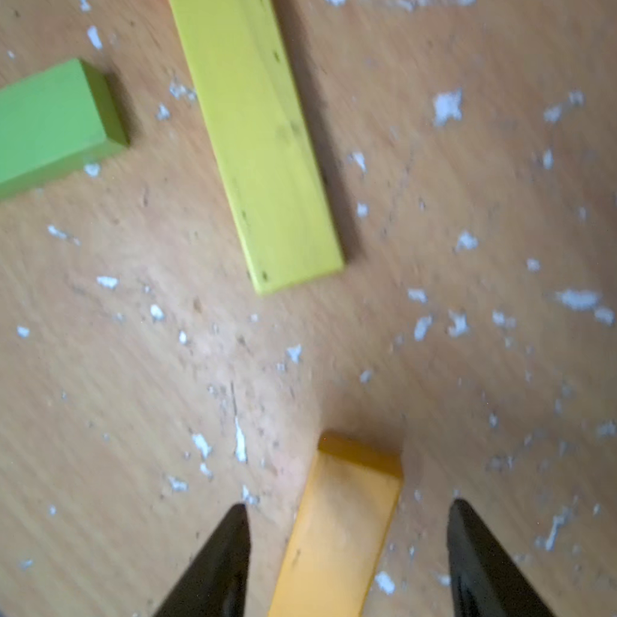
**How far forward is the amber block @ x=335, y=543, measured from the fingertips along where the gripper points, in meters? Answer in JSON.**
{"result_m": 0.017}

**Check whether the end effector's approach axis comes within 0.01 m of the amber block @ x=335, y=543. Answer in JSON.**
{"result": false}

